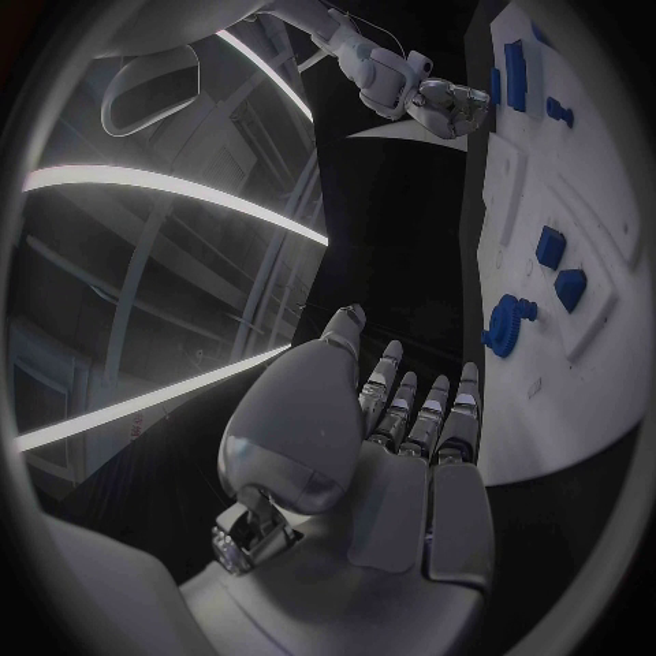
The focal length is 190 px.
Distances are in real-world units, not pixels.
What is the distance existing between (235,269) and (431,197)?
2246mm

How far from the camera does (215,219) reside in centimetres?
186.6

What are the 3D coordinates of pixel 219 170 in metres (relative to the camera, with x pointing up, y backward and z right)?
(1.613, -1.777, -1.414)

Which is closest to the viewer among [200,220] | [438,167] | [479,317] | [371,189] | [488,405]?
[488,405]

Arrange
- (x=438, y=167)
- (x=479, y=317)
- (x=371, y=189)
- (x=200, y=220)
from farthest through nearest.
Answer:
(x=200, y=220) > (x=371, y=189) > (x=438, y=167) > (x=479, y=317)

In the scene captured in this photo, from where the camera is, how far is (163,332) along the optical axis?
168.5cm

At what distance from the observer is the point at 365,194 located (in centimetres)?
127.9

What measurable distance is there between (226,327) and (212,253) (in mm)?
784

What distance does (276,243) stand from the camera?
2550mm

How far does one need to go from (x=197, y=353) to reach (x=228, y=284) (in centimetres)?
82.4

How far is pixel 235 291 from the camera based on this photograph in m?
2.24

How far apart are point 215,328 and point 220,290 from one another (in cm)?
40.4

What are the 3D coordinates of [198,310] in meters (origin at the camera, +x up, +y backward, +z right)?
(0.185, -1.949, -1.628)

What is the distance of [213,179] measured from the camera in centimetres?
175.5

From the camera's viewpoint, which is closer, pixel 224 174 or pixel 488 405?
pixel 488 405

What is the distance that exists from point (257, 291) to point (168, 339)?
1.25m

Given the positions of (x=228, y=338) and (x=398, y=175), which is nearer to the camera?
(x=398, y=175)

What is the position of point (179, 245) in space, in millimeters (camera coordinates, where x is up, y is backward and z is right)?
(762, -1612, -1710)

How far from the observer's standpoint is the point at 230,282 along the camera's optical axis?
2174 mm

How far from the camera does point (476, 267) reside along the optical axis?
0.32 metres

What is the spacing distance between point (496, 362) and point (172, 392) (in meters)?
1.89

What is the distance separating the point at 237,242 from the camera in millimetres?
2134

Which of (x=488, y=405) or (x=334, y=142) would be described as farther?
(x=334, y=142)
